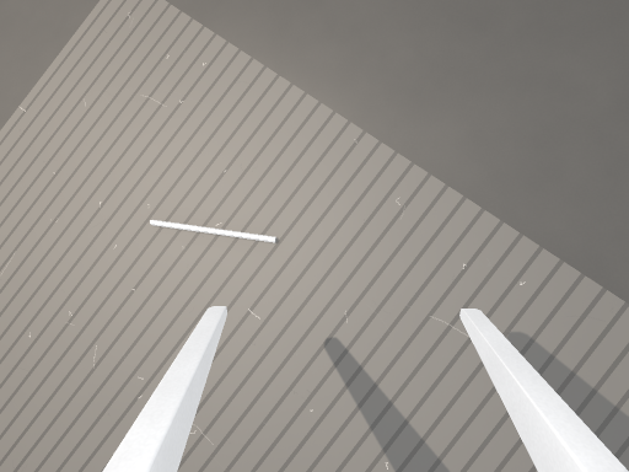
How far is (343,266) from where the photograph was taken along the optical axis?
18.0cm

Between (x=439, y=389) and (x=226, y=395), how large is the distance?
101mm

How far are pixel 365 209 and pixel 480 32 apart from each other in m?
0.11

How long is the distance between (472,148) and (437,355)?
0.10 m

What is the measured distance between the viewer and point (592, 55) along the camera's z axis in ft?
0.56

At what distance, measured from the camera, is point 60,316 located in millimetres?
206

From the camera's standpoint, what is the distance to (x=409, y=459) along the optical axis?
0.16 m

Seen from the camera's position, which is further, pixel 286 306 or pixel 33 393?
pixel 33 393

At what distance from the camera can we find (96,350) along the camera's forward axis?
19.9 cm

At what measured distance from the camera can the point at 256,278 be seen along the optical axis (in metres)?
0.19

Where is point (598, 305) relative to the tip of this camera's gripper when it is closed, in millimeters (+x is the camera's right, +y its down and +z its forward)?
(111, 3, 28)

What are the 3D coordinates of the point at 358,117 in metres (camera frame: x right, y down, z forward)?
(0.023, -0.061, 0.190)

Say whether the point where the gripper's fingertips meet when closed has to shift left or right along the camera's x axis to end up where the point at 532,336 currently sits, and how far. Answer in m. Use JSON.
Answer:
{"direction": "right", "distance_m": 0.085}

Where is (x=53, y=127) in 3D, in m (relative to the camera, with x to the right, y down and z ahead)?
(-0.161, -0.067, 0.227)

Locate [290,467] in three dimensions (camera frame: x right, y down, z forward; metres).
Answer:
(-0.011, 0.108, 0.171)

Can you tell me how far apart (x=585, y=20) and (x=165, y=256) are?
240 millimetres

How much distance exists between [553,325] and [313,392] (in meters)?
0.11

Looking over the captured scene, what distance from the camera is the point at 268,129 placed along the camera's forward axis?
198mm

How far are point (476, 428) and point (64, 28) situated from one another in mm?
327

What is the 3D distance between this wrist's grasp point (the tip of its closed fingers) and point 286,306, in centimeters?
6.0

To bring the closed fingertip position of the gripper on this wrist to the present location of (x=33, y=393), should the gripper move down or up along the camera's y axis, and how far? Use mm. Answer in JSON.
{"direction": "down", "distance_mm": 61}

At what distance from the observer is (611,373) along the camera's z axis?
15.2 centimetres

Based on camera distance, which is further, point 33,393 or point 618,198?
point 33,393

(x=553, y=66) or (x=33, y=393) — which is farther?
(x=33, y=393)

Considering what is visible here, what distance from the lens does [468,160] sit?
6.93 inches
